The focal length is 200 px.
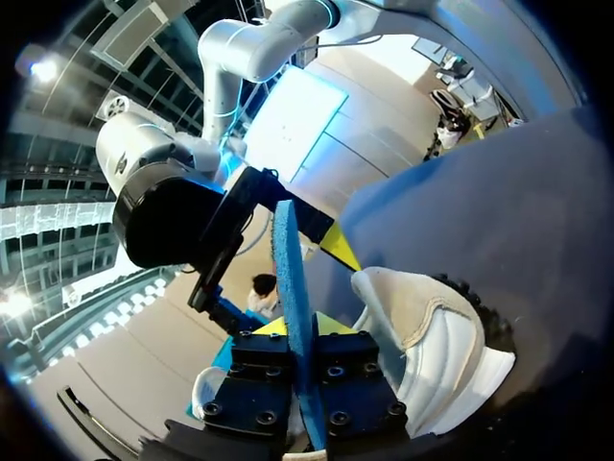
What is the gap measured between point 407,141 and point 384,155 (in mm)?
402

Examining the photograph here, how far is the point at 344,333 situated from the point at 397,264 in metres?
0.231

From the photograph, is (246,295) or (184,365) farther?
(246,295)

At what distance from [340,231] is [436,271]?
145 mm

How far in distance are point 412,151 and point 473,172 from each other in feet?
7.447

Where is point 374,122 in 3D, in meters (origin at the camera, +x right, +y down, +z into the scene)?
(0.776, -1.267, 1.935)

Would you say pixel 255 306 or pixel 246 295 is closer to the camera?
pixel 255 306

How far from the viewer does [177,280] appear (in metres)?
2.256

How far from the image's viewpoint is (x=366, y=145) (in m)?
1.961

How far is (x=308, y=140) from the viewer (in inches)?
68.51

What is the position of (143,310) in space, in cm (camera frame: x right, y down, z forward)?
(-193.1, 89.8, 171.8)

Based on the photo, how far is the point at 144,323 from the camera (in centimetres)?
162.9

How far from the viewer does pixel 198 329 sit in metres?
2.092

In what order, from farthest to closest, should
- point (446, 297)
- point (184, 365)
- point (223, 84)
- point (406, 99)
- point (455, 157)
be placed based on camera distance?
point (406, 99) → point (184, 365) → point (223, 84) → point (455, 157) → point (446, 297)

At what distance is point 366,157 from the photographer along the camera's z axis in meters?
1.984

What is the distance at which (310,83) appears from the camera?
1.476 meters

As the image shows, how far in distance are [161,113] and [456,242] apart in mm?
5869

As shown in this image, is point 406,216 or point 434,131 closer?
point 406,216

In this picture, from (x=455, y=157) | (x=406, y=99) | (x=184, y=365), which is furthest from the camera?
(x=406, y=99)

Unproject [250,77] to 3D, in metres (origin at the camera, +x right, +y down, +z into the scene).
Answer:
(-0.106, -0.306, 0.295)

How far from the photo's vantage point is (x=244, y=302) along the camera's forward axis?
254.7 centimetres

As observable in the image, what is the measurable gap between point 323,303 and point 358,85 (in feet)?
8.051

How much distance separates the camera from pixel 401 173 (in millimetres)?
489
